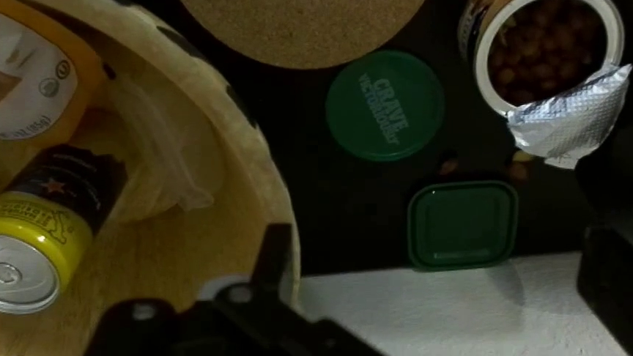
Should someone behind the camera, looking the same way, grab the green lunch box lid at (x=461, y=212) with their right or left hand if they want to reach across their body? left
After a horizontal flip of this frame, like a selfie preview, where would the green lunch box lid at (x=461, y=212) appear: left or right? left
